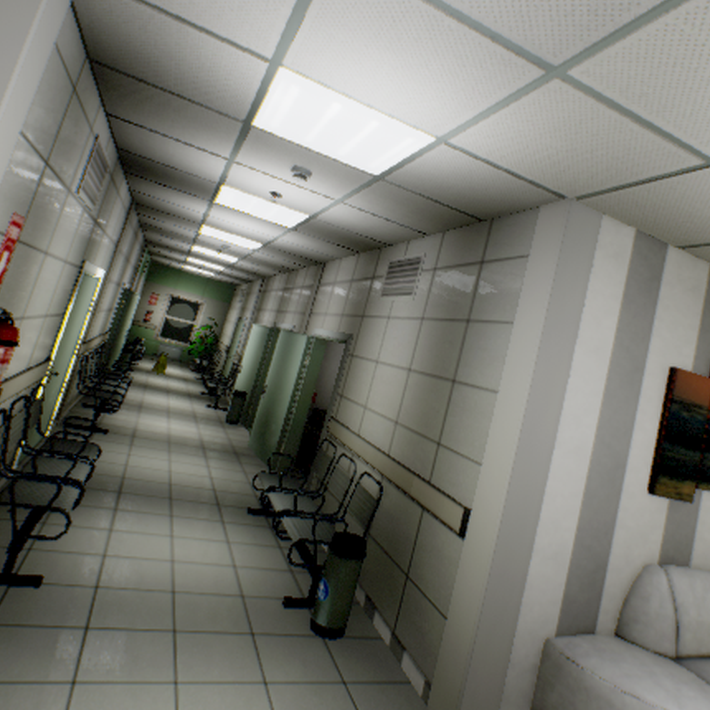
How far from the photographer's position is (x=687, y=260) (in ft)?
12.0

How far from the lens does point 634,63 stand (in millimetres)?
1787

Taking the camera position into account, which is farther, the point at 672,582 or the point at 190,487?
the point at 190,487

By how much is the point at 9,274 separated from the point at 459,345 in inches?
119

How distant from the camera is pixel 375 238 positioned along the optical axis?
592 cm

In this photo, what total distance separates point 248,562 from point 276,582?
38cm

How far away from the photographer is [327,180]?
4284 millimetres

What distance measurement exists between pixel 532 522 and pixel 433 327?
1.88m

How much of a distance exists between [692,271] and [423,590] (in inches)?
119

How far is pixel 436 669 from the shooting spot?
351 centimetres

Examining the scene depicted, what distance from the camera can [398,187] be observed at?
395cm

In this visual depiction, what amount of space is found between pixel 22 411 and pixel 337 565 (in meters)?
2.87

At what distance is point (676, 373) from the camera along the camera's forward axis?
3597mm

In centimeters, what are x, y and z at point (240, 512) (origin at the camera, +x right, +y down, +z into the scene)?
(-121, 165, 617)

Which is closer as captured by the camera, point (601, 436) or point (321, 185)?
point (601, 436)

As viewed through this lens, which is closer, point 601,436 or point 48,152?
point 48,152

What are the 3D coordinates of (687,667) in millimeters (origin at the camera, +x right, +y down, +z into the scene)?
(2094, 1927, 3408)

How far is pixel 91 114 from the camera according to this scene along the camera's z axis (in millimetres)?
3797

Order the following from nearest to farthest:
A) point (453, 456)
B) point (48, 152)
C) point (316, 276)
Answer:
point (48, 152)
point (453, 456)
point (316, 276)

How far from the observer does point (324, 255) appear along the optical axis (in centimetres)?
798

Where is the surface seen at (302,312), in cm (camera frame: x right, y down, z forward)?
(-87, -80, 931)

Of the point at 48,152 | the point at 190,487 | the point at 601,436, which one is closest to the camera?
the point at 48,152

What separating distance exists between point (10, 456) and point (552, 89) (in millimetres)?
5595
